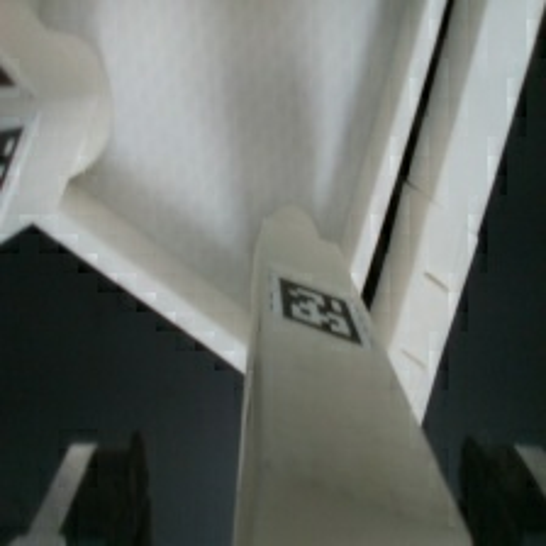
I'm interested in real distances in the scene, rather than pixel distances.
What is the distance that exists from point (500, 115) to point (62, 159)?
0.528 feet

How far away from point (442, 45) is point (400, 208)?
4.2cm

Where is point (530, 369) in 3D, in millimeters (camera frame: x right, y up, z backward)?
(127, -28, -194)

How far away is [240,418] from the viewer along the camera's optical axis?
19.5cm

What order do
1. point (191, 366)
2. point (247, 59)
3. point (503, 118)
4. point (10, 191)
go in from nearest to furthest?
point (10, 191)
point (503, 118)
point (247, 59)
point (191, 366)

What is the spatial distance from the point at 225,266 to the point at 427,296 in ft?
0.293

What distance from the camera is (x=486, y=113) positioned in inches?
5.80

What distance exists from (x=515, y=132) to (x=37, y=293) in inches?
8.88

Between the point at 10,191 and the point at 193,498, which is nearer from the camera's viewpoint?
the point at 10,191

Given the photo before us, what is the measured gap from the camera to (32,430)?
19.3 cm

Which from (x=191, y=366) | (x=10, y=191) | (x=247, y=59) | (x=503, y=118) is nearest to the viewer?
(x=10, y=191)

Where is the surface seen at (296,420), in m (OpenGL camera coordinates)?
(0.003, -0.014, -0.064)

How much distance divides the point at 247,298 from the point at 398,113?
8.2 cm

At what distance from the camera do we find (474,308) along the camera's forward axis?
7.41 inches

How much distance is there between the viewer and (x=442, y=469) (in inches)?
7.90

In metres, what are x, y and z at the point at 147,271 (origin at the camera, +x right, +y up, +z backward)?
(-0.052, -0.001, -0.155)

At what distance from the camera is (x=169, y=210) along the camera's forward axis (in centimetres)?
17.7

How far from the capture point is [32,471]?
19.7 cm

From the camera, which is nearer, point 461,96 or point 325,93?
point 461,96

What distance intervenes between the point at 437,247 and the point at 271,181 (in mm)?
72

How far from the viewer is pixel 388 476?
61mm

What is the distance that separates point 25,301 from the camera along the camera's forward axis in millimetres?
183

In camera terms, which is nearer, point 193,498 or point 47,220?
point 47,220
